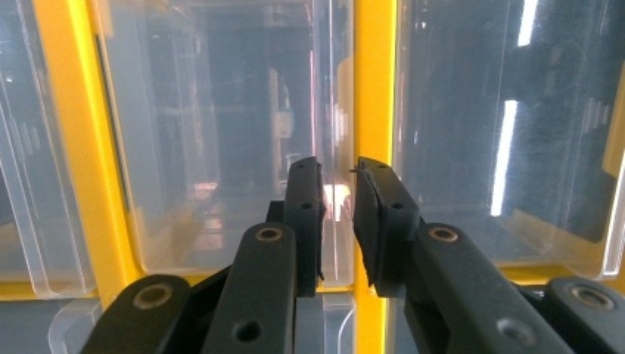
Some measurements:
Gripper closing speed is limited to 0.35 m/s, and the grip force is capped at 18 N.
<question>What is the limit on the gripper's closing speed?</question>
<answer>0.35 m/s</answer>
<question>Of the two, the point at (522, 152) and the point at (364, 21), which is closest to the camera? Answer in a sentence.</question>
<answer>The point at (364, 21) is closest.</answer>
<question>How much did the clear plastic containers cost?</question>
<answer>The photo can't show what the containers cost, so I can't tell.</answer>
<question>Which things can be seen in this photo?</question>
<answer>Clear plastic bins, yellow frame bars and a pair of black gripper fingers are in view.</answer>
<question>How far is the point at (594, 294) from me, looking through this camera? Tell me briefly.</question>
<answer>Depth: 60mm.</answer>
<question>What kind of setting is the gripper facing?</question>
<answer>A storage rack with a yellow frame</answer>
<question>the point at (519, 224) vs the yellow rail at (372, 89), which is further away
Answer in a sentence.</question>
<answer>The point at (519, 224) is further.</answer>
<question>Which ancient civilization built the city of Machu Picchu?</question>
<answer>Machu Picchu was built by the Inca, in the 15th century.</answer>
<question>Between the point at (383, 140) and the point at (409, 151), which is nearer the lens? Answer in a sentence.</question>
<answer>The point at (383, 140) sits closer.</answer>
